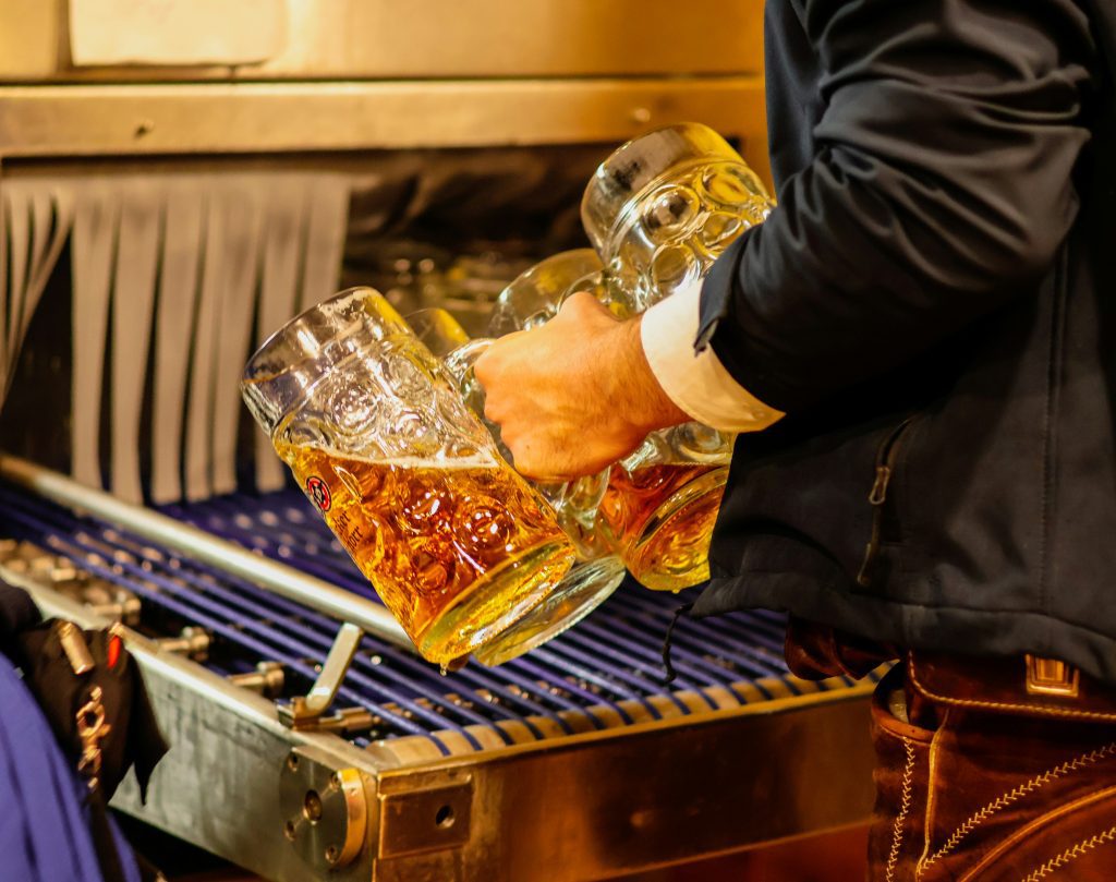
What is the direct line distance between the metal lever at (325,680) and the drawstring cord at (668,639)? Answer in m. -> 0.24 m
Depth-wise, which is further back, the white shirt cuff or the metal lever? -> the metal lever
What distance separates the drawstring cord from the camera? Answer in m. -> 1.47 m
